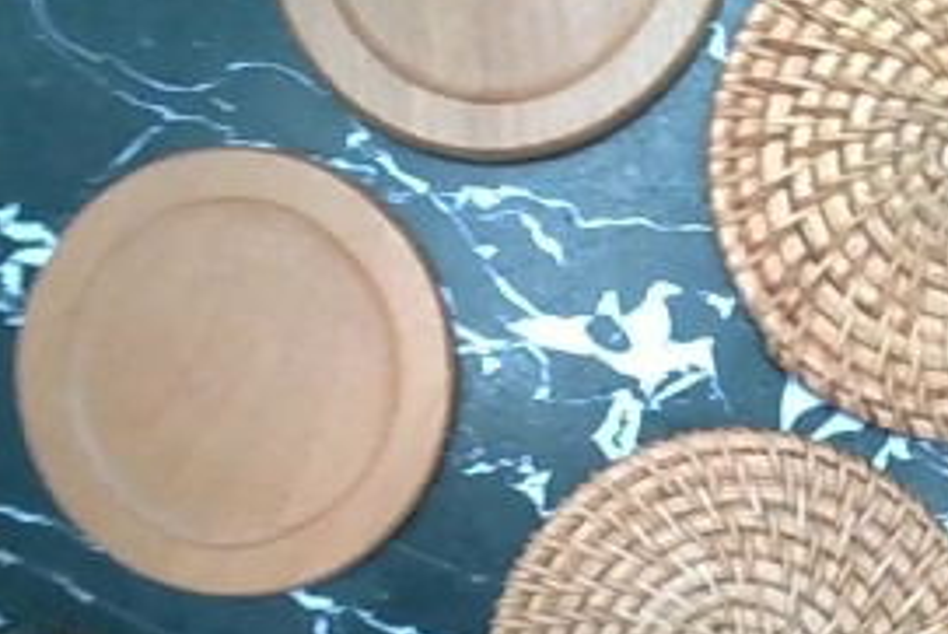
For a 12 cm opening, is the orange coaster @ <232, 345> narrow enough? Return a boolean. True
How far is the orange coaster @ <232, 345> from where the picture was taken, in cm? About 27.4 cm
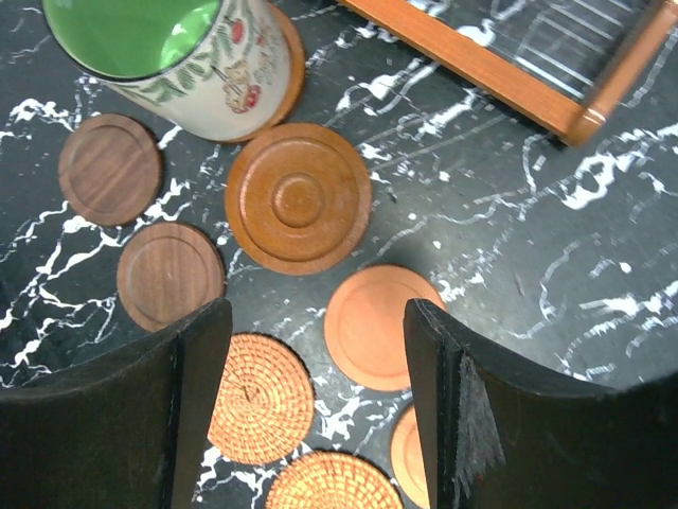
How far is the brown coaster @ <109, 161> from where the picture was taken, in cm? About 32.9 cm
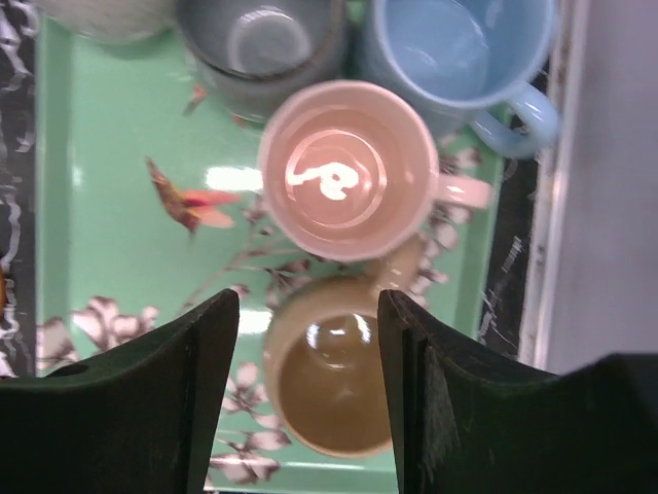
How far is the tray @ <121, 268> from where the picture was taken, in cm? About 28.7 cm
